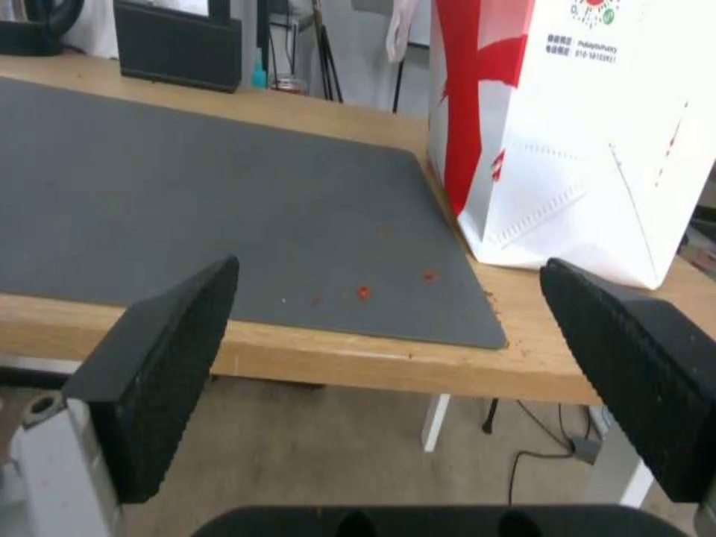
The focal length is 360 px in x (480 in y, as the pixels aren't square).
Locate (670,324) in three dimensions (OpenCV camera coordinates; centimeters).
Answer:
(7.0, 0.9, 8.1)

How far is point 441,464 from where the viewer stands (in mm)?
1220

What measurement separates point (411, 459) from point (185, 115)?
3.365 feet

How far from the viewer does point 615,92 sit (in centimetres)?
30.1

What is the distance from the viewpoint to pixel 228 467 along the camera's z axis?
106.2 centimetres

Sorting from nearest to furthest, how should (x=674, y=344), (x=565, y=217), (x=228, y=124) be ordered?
(x=674, y=344), (x=565, y=217), (x=228, y=124)

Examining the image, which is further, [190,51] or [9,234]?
[190,51]

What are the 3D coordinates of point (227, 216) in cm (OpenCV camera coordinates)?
(-12.5, -3.8, 33.7)

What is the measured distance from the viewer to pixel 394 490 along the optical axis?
111.9cm

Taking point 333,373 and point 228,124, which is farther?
point 228,124

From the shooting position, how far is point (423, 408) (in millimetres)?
1372

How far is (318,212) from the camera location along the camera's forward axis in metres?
0.377

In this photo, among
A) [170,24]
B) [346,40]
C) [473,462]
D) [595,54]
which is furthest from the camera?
[346,40]

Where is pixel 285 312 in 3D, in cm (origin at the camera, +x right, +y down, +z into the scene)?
(-5.3, 2.2, 25.1)

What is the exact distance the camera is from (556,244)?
1.135 ft

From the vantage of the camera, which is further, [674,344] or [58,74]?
[58,74]

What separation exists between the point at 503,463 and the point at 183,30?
132.8 cm

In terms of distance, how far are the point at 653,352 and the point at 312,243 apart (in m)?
0.273

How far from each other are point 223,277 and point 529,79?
11.54 inches

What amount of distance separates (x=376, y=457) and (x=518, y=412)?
64.6 centimetres

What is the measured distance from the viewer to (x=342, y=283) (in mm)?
288

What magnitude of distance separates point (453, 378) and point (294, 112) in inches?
21.67

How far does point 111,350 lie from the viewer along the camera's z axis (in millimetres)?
74
